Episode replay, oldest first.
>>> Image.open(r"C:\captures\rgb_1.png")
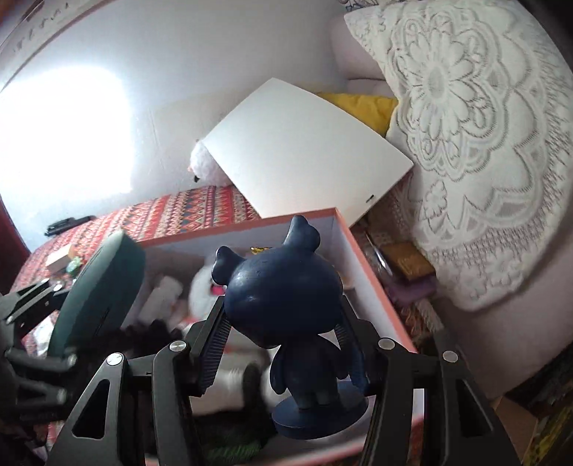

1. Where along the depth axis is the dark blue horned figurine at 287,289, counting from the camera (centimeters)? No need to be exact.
Approximately 9 centimeters.
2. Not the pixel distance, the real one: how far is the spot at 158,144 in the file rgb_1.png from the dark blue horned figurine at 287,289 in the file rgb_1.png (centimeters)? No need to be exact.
Approximately 78 centimeters.
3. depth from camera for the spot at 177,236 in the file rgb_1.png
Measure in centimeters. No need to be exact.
Approximately 32 centimeters.
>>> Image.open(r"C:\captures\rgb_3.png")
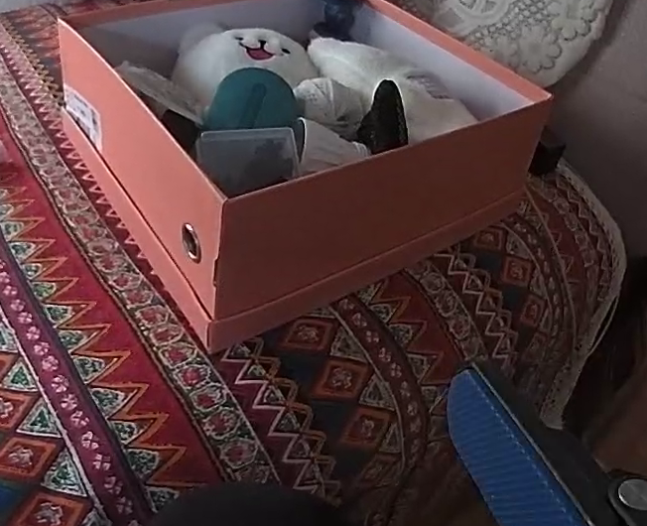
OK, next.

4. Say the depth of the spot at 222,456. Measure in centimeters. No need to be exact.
Approximately 37 centimeters.
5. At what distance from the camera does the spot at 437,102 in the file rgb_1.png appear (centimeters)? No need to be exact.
Approximately 27 centimeters.
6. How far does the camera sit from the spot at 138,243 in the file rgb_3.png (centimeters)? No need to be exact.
Approximately 47 centimeters.
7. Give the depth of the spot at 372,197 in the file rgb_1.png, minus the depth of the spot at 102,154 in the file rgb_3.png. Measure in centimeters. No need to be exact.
-8 centimeters.
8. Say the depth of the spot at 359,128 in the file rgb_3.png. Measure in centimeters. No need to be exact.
Approximately 50 centimeters.
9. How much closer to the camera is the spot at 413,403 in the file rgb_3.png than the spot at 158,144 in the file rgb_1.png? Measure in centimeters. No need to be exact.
19 centimeters.
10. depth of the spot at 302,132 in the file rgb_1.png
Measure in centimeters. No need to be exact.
Approximately 50 centimeters.
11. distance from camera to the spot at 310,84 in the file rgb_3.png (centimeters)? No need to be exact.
Approximately 50 centimeters.
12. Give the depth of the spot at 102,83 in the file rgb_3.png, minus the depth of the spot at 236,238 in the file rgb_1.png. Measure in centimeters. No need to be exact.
10 centimeters.
